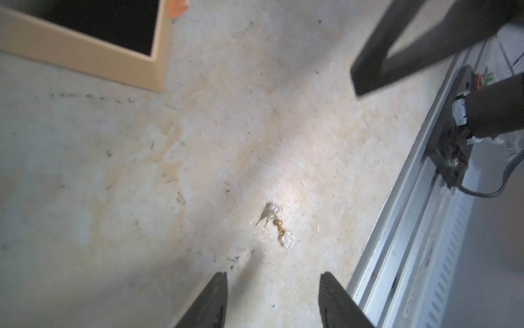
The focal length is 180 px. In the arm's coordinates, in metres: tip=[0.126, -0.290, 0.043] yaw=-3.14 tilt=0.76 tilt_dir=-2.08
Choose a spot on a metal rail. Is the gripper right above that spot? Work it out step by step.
Metal rail: at (396, 255)
Where the gripper would land: (248, 262)
Offset right in the image ≈ 0.162 m
Offset up in the image ≈ -0.012 m, after correcting for the viewing angle (in raw pixels, the point is above the landing spot)
Image right, in the arm's axes = (cos(yaw), sin(yaw)) = (cos(-3.14), sin(-3.14)) = (-1.000, -0.002)
Image up, in the arm's axes = (-sin(yaw), cos(yaw)) = (0.002, -1.000)
Move = offset right × image right + offset up × image up = 0.162 × (-1.000, -0.002) + (-0.012) × (0.002, -1.000) = (-0.162, 0.012) m
Goal = tip + move = (0.126, -0.290) + (-0.162, 0.012) = (-0.036, -0.278) m
Length of the move = √((-0.162)² + 0.012²) = 0.162 m
Lined up (within 0.02 m)? 0.162 ≥ 0.02, so no
